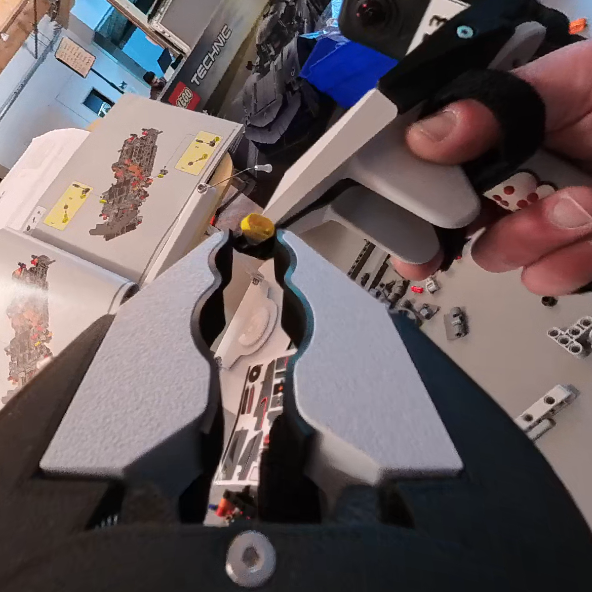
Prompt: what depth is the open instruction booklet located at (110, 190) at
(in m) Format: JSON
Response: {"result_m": 0.472}

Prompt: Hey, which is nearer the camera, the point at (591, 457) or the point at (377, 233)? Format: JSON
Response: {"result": "point at (377, 233)"}

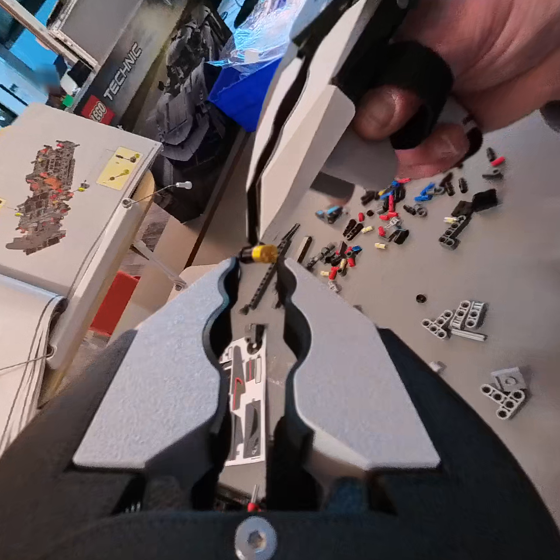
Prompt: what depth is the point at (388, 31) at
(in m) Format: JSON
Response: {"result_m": 0.137}

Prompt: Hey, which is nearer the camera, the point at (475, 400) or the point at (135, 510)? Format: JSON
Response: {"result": "point at (135, 510)"}

